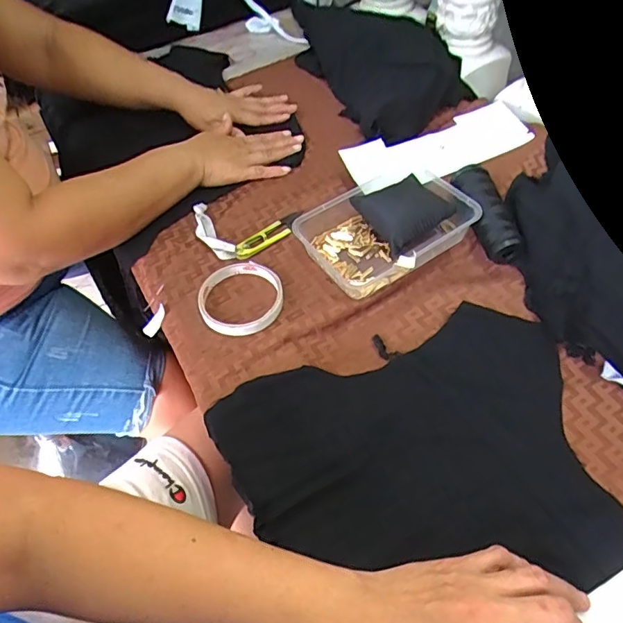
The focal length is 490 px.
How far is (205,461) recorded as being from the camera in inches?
22.07

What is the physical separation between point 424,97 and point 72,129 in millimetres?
474

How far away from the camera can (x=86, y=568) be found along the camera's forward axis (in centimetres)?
28.2

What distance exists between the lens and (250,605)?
297 mm

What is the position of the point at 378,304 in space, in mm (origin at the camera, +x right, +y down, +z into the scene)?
(68, -7, 498)

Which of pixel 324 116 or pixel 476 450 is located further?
pixel 324 116

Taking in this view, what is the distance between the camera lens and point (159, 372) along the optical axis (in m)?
0.695

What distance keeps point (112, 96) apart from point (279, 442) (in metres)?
0.601

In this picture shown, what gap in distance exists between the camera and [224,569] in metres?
0.304

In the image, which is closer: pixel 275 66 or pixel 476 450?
pixel 476 450

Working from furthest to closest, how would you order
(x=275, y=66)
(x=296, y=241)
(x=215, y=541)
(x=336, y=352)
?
(x=275, y=66), (x=296, y=241), (x=336, y=352), (x=215, y=541)

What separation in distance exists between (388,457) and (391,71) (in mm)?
526

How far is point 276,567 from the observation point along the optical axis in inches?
12.42

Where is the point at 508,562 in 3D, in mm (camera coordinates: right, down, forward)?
(136, 174, 337)

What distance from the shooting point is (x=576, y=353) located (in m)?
0.449

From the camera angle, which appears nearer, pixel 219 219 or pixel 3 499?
pixel 3 499

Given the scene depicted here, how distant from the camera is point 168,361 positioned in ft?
2.358

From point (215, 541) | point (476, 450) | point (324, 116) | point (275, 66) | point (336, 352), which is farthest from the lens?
point (275, 66)

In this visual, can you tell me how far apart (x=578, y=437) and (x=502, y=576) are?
0.149m

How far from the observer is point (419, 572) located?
1.109 ft

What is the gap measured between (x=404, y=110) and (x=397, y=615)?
0.558 metres

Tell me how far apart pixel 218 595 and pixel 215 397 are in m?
0.175

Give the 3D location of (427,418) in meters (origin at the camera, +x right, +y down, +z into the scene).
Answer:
(0.099, 0.091, 0.415)
